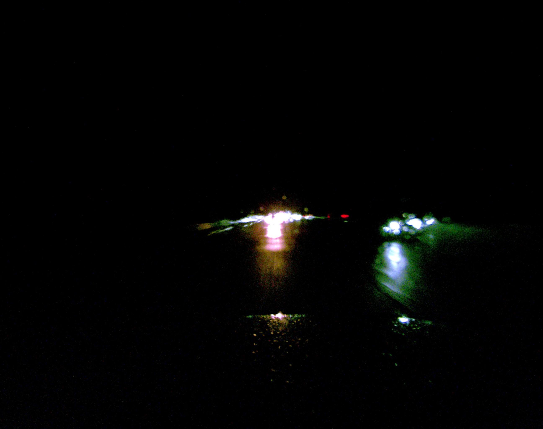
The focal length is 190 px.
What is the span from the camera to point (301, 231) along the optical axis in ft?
58.2

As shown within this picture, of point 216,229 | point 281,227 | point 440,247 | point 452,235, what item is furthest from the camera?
point 281,227

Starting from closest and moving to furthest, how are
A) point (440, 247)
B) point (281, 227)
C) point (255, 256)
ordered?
point (255, 256), point (440, 247), point (281, 227)

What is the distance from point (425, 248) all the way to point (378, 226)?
14.8 ft

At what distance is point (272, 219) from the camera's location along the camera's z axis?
109ft

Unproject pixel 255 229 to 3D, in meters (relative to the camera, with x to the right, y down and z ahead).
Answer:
(-2.03, 1.50, 22.94)

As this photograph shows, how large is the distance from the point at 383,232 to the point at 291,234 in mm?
6771

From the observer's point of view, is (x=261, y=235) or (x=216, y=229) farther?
(x=216, y=229)

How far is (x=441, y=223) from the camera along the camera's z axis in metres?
16.7

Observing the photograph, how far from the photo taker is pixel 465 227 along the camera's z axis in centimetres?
1442

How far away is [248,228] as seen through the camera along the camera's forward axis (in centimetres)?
2517

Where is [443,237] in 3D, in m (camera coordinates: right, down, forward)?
(10.38, 1.27, 11.59)

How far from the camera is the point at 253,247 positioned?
10.1 m

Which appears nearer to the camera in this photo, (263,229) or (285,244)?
(285,244)

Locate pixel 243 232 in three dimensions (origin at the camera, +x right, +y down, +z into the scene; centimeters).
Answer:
(-282, 157, 1872)

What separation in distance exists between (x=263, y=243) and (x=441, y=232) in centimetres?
1337

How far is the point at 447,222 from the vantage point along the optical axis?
16.1m

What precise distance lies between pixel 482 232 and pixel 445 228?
113 inches

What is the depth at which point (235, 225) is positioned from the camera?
28.1m

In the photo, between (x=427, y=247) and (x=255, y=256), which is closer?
(x=255, y=256)

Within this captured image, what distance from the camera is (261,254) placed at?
8.30m

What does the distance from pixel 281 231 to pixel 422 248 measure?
12123 millimetres

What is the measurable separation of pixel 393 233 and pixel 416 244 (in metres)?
3.36
